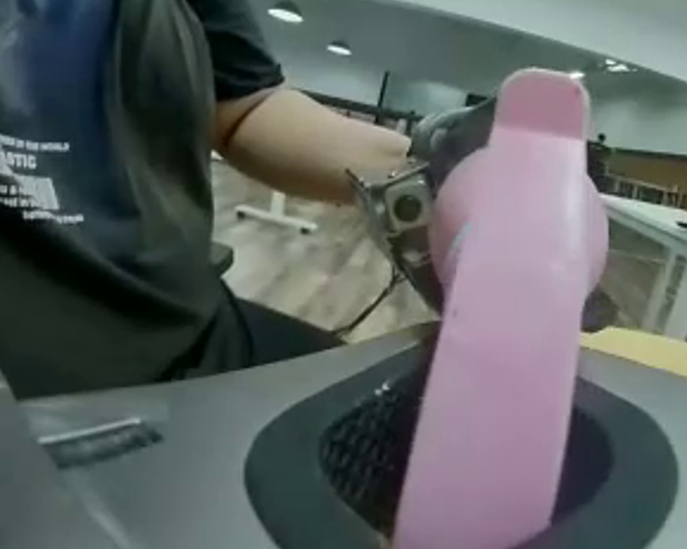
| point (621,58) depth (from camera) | 217.2 cm |
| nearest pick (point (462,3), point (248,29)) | point (248,29) |
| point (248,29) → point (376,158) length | 17.8 cm |
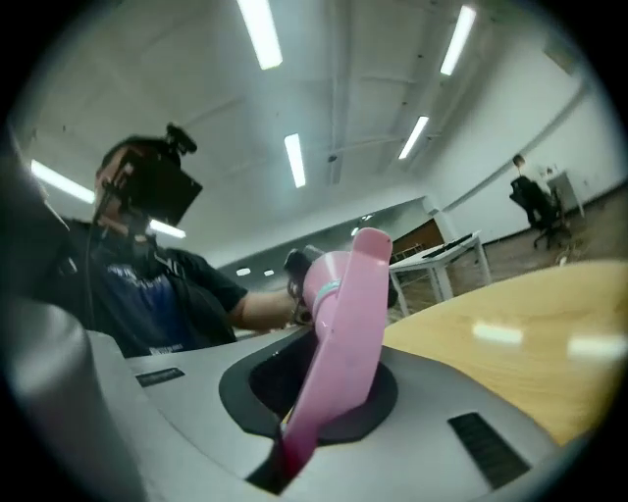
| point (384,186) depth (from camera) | 486.0 cm |
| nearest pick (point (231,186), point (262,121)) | point (262,121) |
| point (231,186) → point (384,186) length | 500.2 cm |
